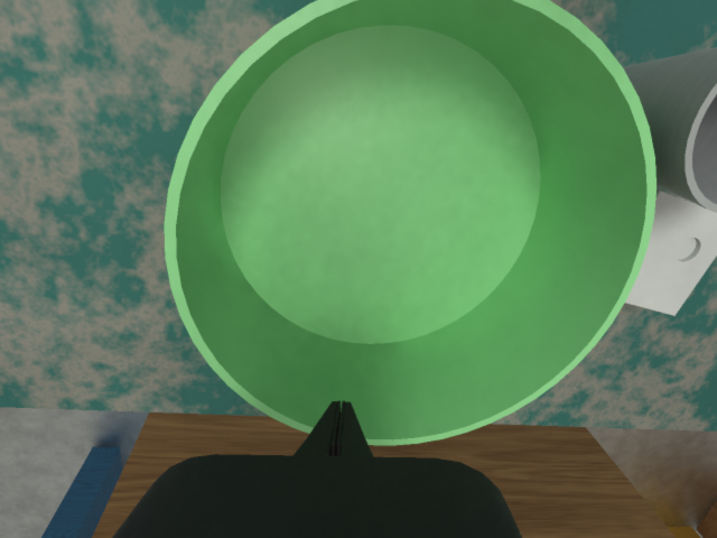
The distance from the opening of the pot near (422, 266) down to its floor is 8.2 cm.
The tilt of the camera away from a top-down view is 26 deg.
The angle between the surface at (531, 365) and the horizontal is 90 deg.
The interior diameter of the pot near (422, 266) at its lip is 19.5 cm.
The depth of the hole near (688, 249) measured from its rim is 0.3 cm.
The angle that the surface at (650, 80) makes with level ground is 84 deg.
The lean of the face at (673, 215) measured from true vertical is 90 deg.
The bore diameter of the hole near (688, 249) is 1.5 cm.
